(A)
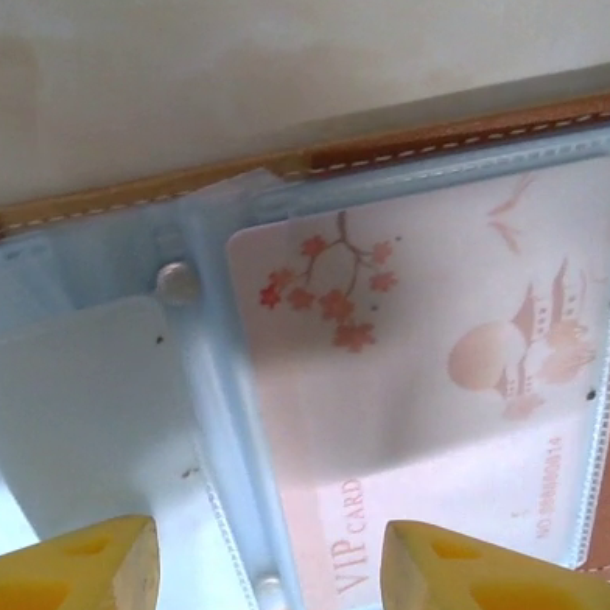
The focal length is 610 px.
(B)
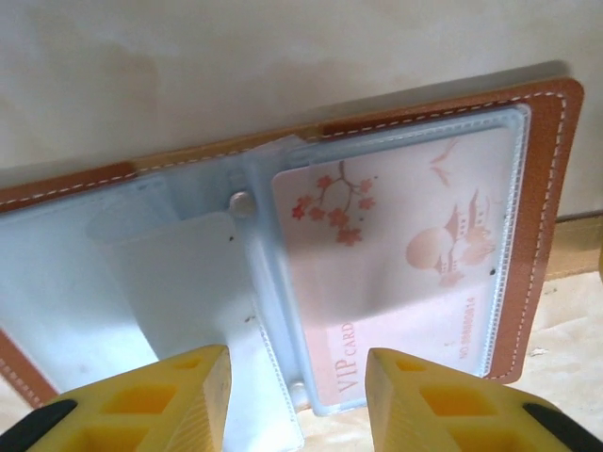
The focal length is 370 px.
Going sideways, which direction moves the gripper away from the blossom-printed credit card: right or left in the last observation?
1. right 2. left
2. left
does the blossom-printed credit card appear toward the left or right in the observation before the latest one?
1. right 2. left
1. right
